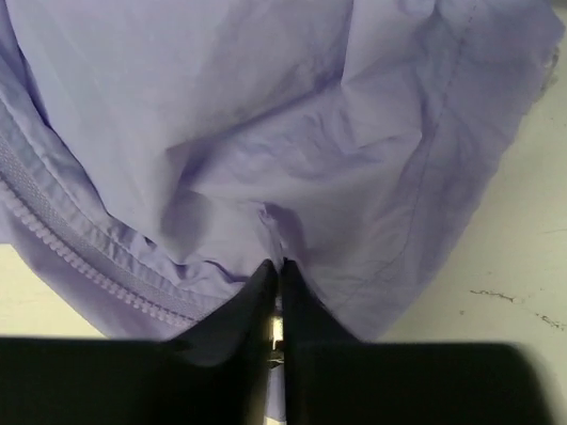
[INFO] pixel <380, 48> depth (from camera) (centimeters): 9.8
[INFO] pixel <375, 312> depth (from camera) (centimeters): 15.6
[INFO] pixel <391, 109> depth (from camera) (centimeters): 10.6
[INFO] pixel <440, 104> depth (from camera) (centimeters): 11.2
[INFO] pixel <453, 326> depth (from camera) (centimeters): 15.6
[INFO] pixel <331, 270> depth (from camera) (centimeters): 14.8
